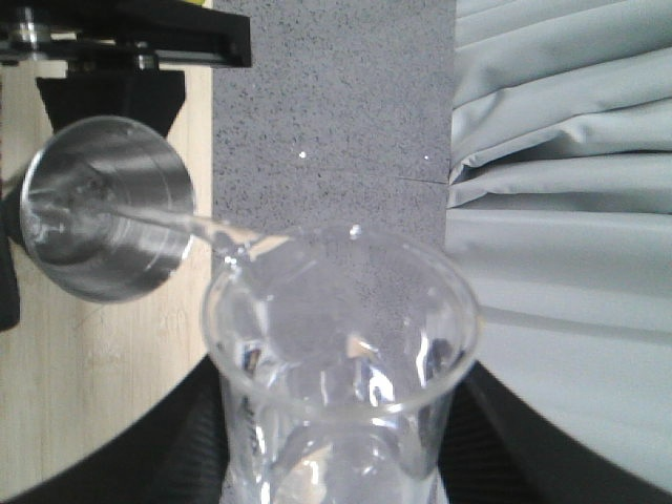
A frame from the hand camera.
Operator: I'd like to know the width of the jigger located at 106,257.
Robot: 4.4 centimetres
